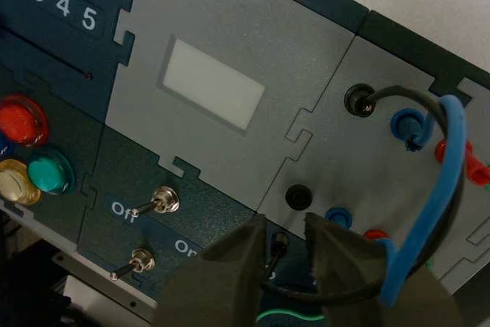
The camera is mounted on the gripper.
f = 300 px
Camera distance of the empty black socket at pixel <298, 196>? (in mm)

156 mm

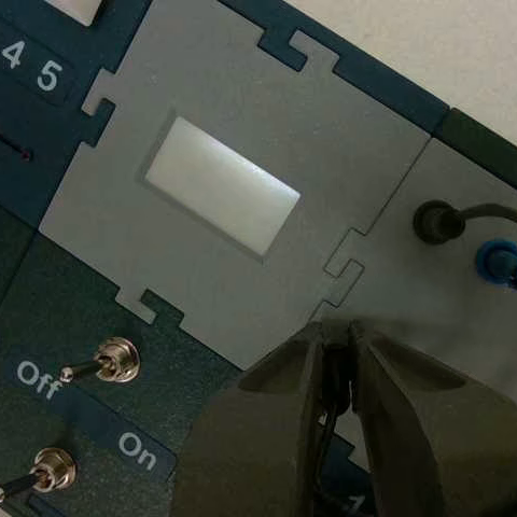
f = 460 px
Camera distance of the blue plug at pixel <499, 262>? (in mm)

140 mm

